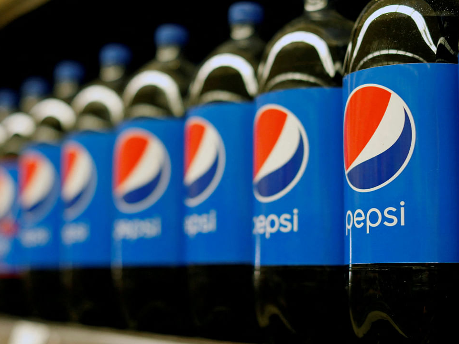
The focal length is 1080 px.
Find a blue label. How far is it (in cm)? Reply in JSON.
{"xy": [402, 164], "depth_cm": 79.1}
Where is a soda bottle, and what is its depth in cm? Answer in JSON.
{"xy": [151, 193], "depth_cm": 107.6}
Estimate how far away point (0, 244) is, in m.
1.428
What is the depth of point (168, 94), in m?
1.112
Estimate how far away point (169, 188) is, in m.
1.076
